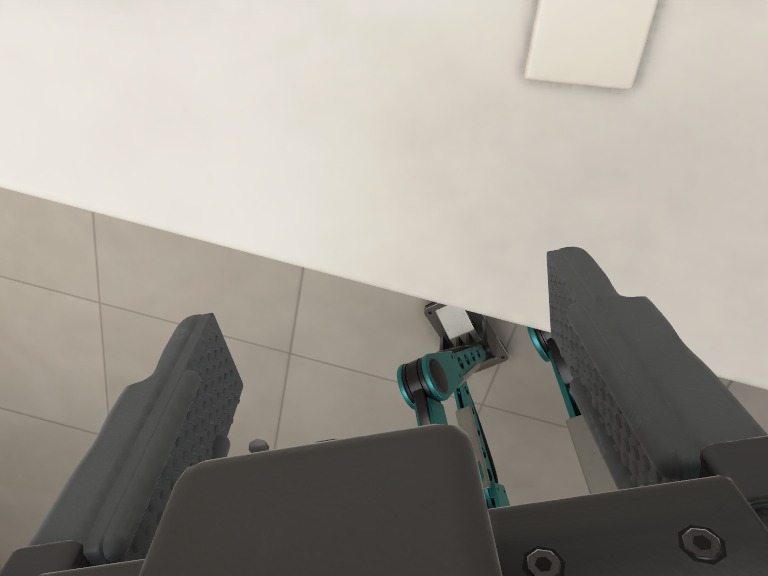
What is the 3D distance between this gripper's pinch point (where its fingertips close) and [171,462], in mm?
68

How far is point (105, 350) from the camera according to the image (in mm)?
1447

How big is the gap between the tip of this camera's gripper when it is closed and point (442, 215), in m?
0.137

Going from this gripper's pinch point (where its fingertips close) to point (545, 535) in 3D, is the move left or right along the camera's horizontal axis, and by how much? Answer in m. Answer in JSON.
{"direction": "right", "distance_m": 0.019}

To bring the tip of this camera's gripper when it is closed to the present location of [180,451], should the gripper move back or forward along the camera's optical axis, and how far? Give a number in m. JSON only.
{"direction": "back", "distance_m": 0.036}

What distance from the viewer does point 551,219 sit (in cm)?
27.5

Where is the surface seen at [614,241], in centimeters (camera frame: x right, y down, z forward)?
(11.8, -2.4, 27.7)

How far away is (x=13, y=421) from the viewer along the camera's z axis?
1.654 metres

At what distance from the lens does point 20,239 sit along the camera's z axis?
4.273ft

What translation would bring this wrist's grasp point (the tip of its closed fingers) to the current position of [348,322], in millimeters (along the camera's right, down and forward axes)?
(-85, 72, 1128)

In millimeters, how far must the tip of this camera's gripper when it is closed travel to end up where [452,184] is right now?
136

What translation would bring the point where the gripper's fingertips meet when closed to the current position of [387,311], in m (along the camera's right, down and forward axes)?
(0.008, 0.045, 1.096)

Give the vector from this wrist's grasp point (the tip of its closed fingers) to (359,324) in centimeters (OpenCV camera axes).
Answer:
(-5.9, 7.7, 112.6)

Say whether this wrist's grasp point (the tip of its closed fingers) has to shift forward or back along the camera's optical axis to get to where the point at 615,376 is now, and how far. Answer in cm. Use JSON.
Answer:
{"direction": "back", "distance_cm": 5.6}

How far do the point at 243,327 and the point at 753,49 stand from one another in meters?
1.238

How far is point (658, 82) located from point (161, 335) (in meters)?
1.364

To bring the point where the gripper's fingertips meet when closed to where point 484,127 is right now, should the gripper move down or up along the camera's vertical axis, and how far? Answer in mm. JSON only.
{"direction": "up", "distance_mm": 87}

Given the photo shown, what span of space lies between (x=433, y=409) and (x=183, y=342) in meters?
0.653

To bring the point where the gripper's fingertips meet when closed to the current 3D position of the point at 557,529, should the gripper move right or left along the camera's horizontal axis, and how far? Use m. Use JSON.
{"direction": "right", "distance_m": 0.021}

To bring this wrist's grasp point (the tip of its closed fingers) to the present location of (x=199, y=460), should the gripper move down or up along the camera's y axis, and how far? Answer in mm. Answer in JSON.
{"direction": "down", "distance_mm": 32}
